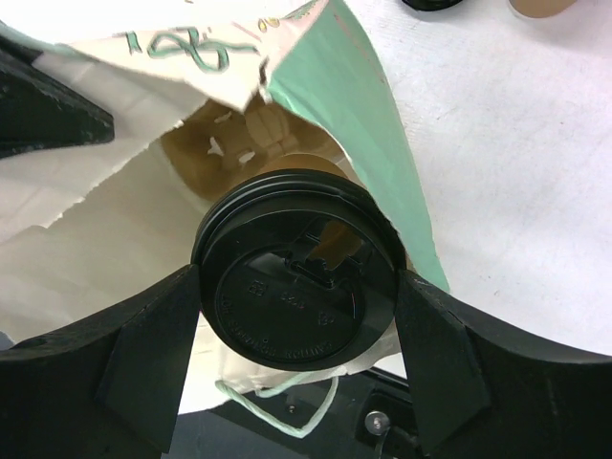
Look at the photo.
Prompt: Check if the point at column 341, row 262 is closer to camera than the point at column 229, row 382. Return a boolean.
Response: true

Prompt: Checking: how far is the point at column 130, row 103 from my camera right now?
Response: Approximately 5.6 in.

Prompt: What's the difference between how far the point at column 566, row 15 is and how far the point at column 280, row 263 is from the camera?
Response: I'd say 8.9 in.

